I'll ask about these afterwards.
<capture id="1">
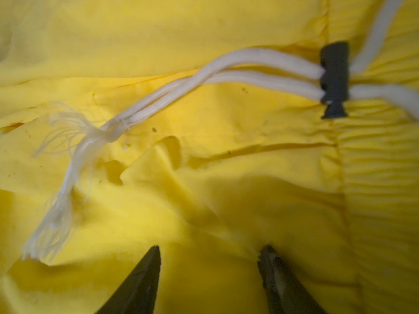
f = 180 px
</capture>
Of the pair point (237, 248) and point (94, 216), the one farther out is point (94, 216).
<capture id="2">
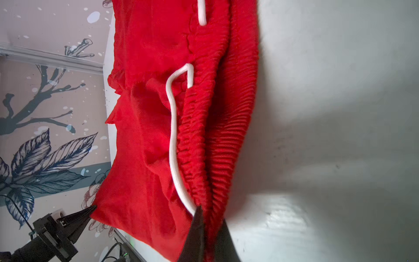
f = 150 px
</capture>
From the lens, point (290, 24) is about nine centimetres away.
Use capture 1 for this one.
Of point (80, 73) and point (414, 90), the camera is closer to point (414, 90).
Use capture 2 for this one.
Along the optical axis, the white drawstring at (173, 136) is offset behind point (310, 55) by four centimetres.
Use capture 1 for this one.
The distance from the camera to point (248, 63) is eight centimetres.
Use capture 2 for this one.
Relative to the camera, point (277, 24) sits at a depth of ten centimetres.
